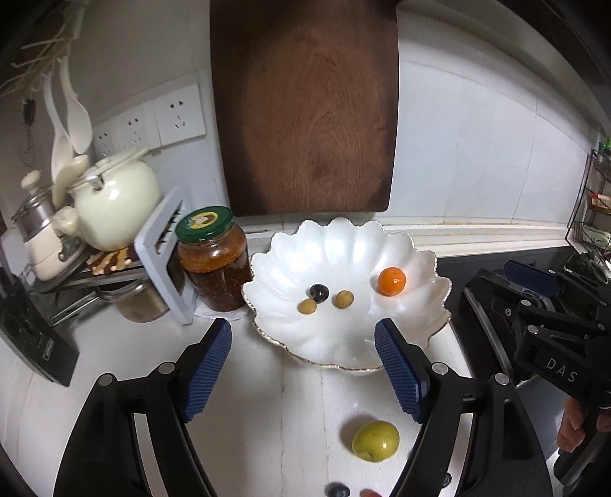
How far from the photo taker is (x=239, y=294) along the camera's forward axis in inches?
13.16

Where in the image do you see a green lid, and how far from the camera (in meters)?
(206, 224), 0.279 meters

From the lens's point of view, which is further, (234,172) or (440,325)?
(234,172)

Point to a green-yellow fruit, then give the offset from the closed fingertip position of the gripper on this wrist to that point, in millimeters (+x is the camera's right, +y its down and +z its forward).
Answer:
[375, 440], offset (68, 135, 34)

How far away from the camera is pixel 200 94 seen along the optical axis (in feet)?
0.89

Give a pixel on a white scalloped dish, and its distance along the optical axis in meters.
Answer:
(344, 245), 0.420 meters

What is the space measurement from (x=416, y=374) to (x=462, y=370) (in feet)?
0.89

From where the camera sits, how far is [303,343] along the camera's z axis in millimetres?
288

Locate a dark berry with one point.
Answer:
(337, 490)

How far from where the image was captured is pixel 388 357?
0.10 metres

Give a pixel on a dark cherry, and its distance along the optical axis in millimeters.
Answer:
(319, 293), 338 millimeters

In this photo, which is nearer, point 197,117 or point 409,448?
point 409,448

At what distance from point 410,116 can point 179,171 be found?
40.5 cm

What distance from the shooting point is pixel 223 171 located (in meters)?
0.33

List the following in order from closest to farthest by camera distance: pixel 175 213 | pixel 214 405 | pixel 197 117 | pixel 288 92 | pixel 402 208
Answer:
pixel 214 405
pixel 288 92
pixel 197 117
pixel 175 213
pixel 402 208

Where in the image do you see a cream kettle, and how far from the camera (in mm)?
(115, 205), 233 mm

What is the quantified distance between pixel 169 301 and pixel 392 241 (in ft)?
1.19

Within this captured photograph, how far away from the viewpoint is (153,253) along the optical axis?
242 mm

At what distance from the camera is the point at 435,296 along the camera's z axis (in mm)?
290

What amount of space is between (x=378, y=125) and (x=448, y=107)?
0.16m

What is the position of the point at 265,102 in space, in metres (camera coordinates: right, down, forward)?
(-0.052, -0.219, 0.271)

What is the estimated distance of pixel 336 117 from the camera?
28.9cm

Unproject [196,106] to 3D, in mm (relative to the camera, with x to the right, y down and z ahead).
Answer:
(-165, -237, 280)
